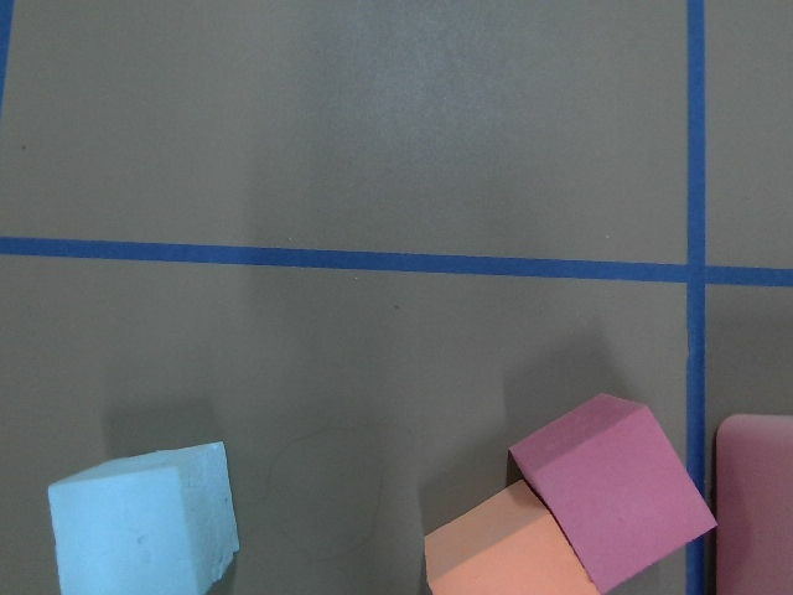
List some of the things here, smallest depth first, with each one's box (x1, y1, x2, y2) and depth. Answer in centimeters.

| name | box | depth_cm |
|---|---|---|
| light blue cube | [48, 443, 239, 595] | 25.2 |
| orange cube | [425, 481, 598, 595] | 25.5 |
| pink block | [510, 394, 715, 593] | 25.6 |
| pink block | [716, 414, 793, 595] | 27.5 |

